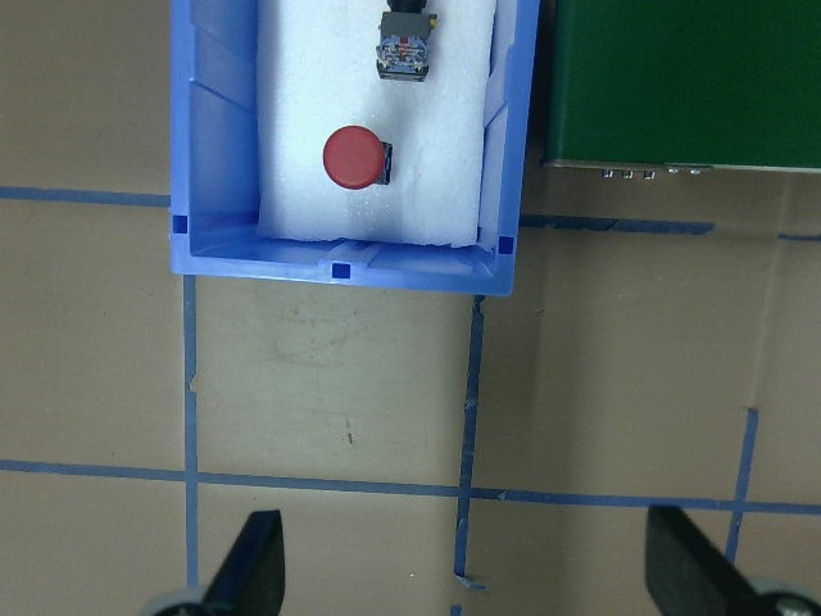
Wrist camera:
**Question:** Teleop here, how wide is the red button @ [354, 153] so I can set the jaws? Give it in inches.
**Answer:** 1.5

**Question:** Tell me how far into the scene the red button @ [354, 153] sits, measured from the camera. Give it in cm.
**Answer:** 36.3

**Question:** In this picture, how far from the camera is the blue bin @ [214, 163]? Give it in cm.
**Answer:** 37.3

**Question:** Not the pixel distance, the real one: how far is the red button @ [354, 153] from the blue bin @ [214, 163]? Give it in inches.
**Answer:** 3.5

